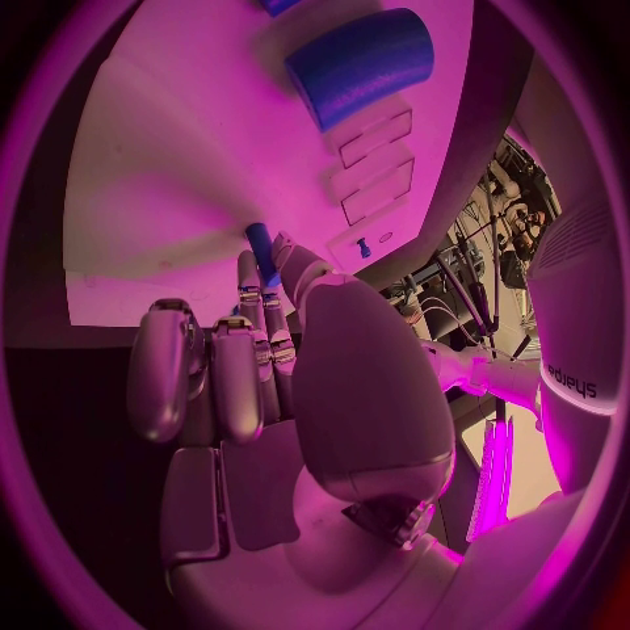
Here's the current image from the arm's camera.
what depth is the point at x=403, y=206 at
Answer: Estimated at 19.2 centimeters.
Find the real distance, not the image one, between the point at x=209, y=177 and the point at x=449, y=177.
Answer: Somewhere around 27.6 centimeters.
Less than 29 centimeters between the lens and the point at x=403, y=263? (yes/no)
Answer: No
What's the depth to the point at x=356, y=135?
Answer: Approximately 9.0 centimeters.
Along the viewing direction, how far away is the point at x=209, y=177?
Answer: It's about 8.2 centimeters away.
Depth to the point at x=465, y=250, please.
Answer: It's 56.9 centimeters away.
